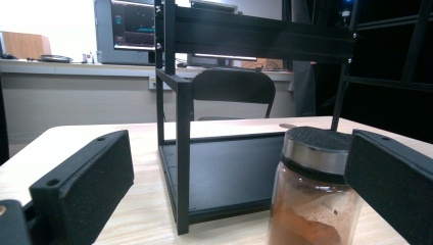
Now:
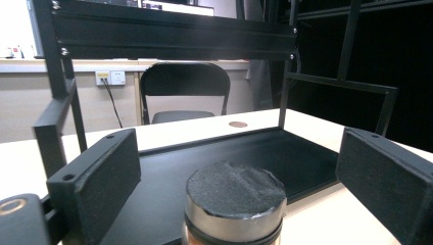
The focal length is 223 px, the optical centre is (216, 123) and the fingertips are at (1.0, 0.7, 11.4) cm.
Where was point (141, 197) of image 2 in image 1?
[212, 171]
